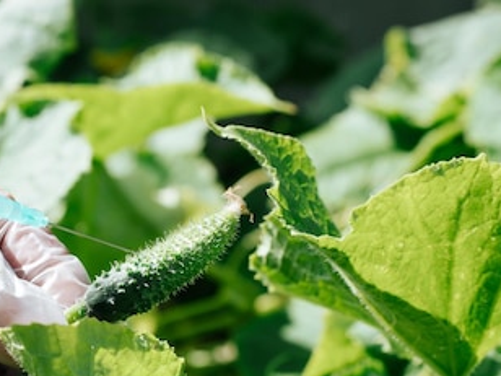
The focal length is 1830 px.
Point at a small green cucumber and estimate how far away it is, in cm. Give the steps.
Location: (161, 267)
Opposite edges: (69, 321), (246, 212)
Size in pixels = √((246 - 69)² + (321 - 212)²) = 208 px
Physical size ≈ 7.2 cm
Depth = focal length × physical size / size in pixels = 1830 × 7.2 / 208 = 63.3 cm
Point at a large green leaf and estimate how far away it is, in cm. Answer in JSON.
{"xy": [422, 254], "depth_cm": 65.0}
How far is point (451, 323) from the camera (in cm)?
66.6
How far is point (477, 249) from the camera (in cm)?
65.4
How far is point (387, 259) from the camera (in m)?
0.65
